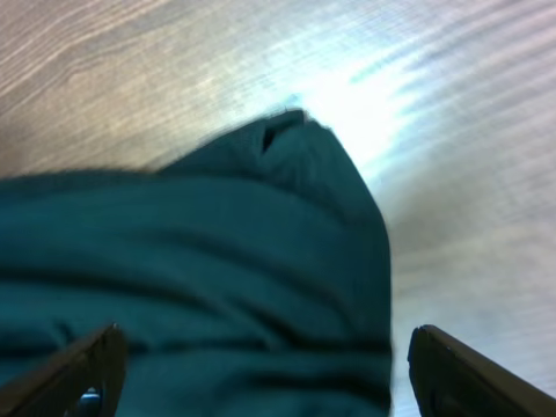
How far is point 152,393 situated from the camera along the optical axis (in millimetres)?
279

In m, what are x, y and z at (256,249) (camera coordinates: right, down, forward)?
(-0.014, 0.028, 0.252)

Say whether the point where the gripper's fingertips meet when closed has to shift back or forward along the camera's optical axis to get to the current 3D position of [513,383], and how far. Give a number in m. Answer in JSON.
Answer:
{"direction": "back", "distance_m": 0.031}

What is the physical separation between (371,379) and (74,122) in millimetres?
280

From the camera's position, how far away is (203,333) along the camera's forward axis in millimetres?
267

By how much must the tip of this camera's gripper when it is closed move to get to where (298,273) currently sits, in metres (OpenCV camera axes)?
(0.016, 0.008, 0.153)

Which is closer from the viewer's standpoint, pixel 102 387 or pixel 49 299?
pixel 102 387

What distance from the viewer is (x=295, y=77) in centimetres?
23.7

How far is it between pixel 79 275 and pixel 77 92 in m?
0.140

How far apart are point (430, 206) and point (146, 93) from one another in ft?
0.669

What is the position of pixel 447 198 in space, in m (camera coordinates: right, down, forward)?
(0.099, -0.006, 0.223)

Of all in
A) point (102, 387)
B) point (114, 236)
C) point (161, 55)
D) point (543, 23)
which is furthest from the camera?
point (114, 236)

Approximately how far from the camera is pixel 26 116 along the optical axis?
290 mm

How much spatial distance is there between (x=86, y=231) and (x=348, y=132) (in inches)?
8.09

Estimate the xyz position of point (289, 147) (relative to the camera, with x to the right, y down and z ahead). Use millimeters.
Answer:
(7, -39, 239)

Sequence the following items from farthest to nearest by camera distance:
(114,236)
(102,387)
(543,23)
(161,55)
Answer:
(114,236), (161,55), (543,23), (102,387)

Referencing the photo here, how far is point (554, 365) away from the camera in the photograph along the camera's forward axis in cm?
21.8

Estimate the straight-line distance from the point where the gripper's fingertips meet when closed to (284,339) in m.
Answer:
0.169

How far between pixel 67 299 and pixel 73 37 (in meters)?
0.198

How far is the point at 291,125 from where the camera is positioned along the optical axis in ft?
0.784

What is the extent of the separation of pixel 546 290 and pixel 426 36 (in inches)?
6.27

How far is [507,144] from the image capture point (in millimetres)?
212

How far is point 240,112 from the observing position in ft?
0.812

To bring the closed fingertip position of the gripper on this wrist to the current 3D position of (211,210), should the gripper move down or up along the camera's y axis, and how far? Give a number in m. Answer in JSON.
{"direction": "up", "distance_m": 0.033}

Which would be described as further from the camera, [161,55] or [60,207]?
[60,207]

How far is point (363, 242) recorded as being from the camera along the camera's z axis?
0.775ft

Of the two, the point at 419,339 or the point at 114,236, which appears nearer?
the point at 419,339
